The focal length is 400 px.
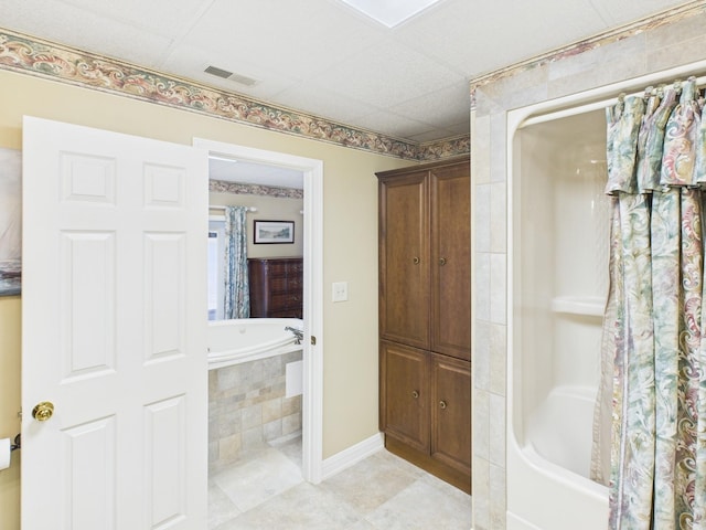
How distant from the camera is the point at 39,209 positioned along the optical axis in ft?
4.80

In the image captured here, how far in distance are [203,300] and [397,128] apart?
1710mm

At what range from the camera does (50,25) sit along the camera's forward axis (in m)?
1.46

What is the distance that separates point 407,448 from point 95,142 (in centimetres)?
256

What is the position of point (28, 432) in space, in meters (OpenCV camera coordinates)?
(-1.20, 0.62, 1.47)

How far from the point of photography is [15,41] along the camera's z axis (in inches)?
59.3

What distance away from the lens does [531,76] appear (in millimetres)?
1719

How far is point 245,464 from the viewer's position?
2723 millimetres

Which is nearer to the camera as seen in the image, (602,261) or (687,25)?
(687,25)

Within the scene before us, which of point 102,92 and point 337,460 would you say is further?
point 337,460

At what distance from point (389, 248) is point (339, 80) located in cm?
124

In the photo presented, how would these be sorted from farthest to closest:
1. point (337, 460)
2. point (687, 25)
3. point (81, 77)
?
point (337, 460), point (81, 77), point (687, 25)

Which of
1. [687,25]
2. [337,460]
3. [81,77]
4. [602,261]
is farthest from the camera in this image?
[337,460]

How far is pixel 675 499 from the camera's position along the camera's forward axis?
1.38 m

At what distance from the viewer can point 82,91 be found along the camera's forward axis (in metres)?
1.66

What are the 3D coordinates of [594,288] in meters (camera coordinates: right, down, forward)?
(1.29, 0.13, 2.13)

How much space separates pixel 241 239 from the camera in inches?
198

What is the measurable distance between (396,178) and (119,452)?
2.16m

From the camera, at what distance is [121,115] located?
1760mm

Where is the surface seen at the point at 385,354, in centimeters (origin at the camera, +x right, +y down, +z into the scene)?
(24, 65, 287)

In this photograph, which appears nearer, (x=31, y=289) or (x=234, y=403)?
(x=31, y=289)

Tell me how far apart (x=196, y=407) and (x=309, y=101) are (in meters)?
1.70

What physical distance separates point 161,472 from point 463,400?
164cm
